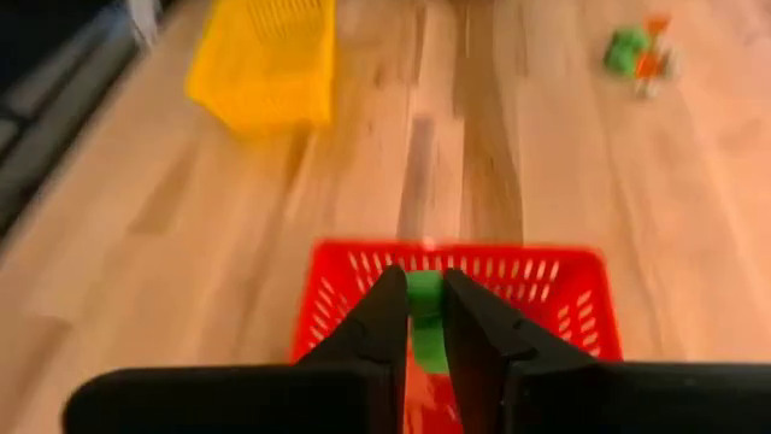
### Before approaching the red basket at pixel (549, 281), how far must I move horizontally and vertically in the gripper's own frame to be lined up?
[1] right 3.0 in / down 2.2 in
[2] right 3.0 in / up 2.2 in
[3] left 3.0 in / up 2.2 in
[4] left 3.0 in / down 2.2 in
[1]

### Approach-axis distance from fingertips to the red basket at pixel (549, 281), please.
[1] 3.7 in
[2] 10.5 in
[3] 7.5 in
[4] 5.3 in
[1]

